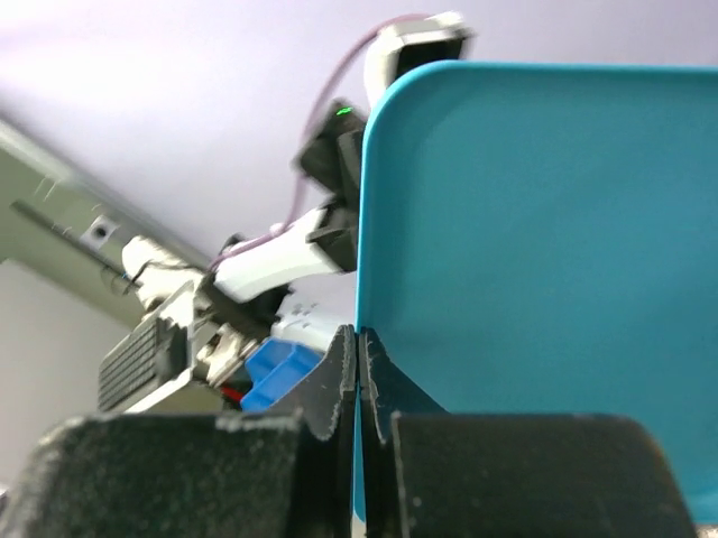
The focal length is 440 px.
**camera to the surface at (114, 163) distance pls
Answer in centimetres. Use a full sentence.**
The surface at (114, 163) is at a depth of 66.4 centimetres.

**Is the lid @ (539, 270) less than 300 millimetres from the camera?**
Yes.

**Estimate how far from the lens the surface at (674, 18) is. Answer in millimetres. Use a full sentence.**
The distance from the camera to the surface at (674, 18) is 698 millimetres.

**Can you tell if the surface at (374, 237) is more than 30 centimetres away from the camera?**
No.

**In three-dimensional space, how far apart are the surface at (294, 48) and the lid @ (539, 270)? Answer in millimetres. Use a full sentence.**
Measured point to point, the surface at (294, 48) and the lid @ (539, 270) are 587 millimetres apart.

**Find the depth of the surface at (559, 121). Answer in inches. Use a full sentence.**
From the lens, the surface at (559, 121) is about 4.9 inches away.

